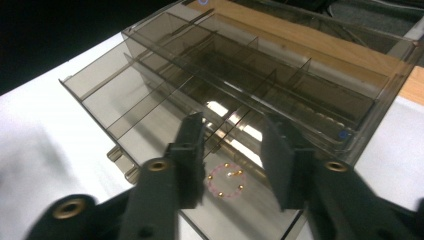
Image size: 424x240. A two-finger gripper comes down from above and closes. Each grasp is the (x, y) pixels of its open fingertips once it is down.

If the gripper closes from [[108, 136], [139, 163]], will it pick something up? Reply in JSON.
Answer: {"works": false, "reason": "too_narrow"}

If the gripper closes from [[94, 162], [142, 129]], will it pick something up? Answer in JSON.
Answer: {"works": true}

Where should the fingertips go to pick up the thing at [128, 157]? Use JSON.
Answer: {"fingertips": [[103, 172], [140, 143]]}

